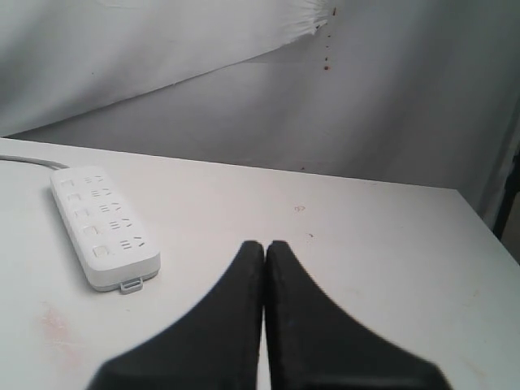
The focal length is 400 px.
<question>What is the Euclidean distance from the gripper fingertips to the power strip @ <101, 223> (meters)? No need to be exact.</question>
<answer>0.38 meters</answer>
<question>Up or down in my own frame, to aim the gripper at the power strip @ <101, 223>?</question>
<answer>down</answer>
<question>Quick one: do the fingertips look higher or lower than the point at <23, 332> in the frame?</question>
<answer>higher</answer>
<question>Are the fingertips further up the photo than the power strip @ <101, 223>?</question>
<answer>no</answer>
